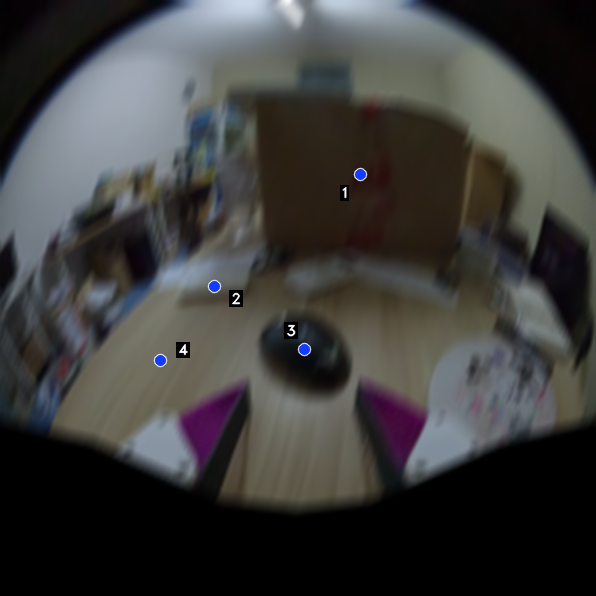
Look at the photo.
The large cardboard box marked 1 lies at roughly 14.0 in from the camera.
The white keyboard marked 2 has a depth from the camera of 13.7 in.
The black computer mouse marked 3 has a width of 2.3 in.
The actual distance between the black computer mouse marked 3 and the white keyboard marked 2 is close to 8.0 in.
